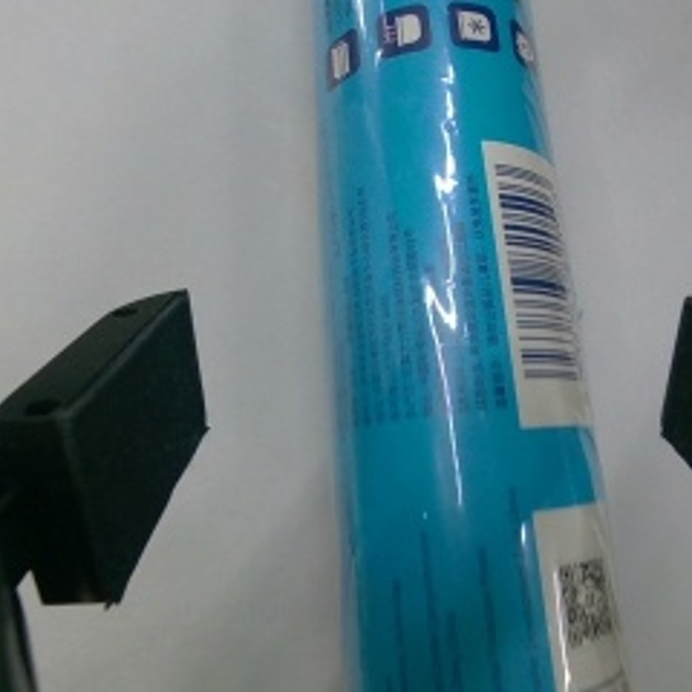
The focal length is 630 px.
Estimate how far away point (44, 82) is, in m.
0.208
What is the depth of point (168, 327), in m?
0.091
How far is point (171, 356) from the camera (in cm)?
9.2
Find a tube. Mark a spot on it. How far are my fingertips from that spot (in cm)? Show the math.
Where the fingertips would meet: pixel (448, 382), depth ≈ 11.2 cm
Tube: pixel (459, 333), depth ≈ 12.2 cm
Forward = object depth − fingertip depth = 12.2 − 11.2 = 1.0 cm
Right of the fingertips ≈ 0.3 cm
Down from the fingertips ≈ -0.9 cm
Distance = √(forward² + right² + down²) = √(1.0² + 0.3² + (-0.9)²) = 1.4 cm
